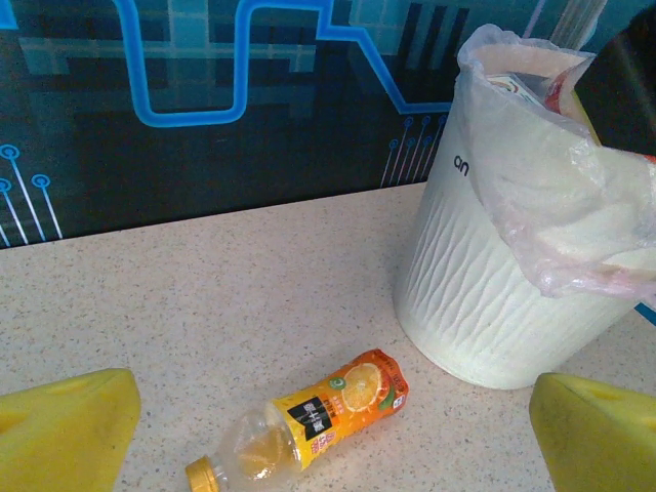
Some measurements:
> If the photo is cropped starting at the upper edge, would the bottle at pixel (279,438) be removed before the thin plastic liner?
No
> After a horizontal flip of this photo, the thin plastic liner would be on which side of the gripper: left or right?
Left
> If the thin plastic liner gets towed away from the middle of the image, which side goes first, left or right?
Right
